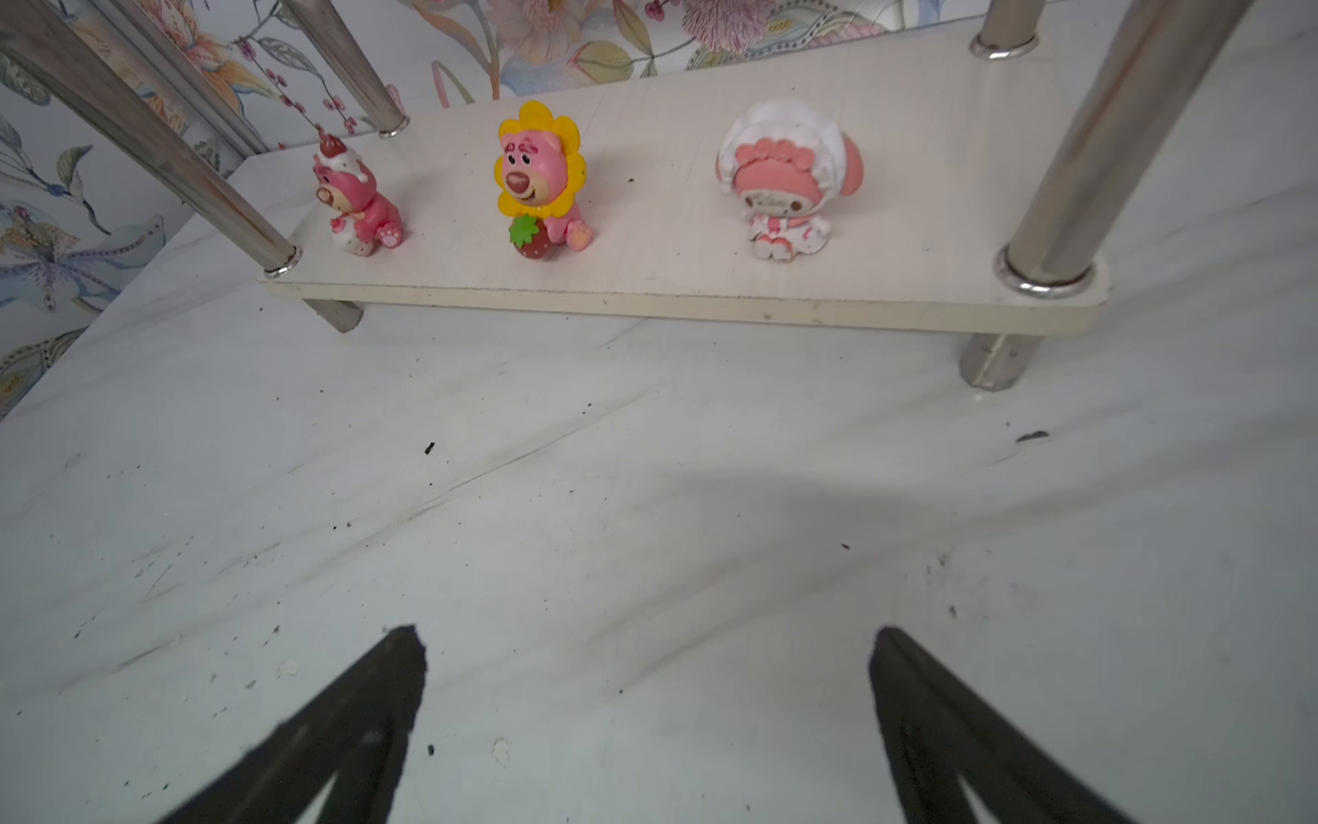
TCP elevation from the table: 125 millimeters
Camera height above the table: 228 millimeters
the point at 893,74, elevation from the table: 66 millimeters
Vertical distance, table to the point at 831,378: 0 millimeters
